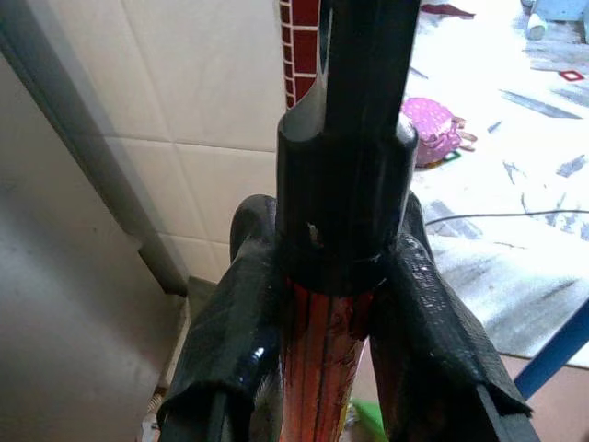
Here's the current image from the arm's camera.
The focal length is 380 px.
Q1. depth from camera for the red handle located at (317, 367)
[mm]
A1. 92 mm.

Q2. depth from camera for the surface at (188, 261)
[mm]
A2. 813 mm.

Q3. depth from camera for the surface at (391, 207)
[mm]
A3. 65 mm.

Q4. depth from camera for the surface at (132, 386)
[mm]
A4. 679 mm.

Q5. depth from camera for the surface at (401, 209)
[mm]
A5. 68 mm.

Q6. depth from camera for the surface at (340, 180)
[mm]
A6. 61 mm.

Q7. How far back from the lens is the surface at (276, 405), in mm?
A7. 71 mm.

